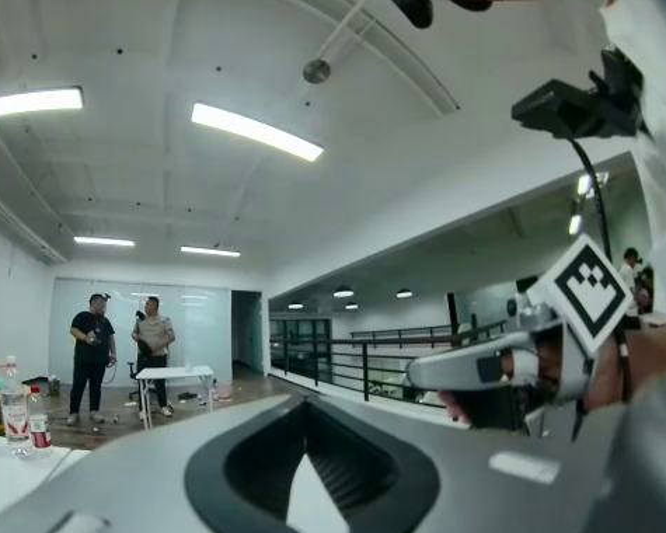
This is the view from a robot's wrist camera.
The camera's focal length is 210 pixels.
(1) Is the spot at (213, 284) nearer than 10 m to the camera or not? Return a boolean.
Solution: True
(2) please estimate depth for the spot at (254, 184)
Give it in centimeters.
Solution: 340.9
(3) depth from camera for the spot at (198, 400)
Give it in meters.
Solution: 2.543
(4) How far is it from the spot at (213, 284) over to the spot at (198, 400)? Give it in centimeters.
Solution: 279.6
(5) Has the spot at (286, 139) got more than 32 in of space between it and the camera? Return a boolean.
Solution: True
